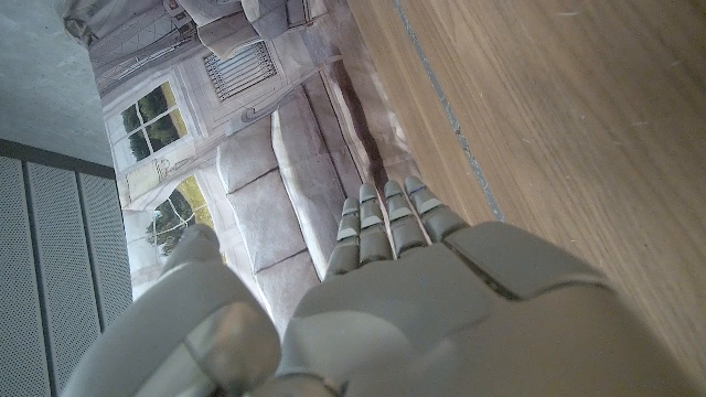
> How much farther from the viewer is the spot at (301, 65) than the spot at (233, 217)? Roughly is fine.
10 cm.
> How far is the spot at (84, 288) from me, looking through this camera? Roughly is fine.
118 cm.
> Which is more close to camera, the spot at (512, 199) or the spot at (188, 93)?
The spot at (512, 199).
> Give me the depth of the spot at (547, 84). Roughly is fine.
17 cm.
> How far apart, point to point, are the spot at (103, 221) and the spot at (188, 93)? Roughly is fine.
114 cm.
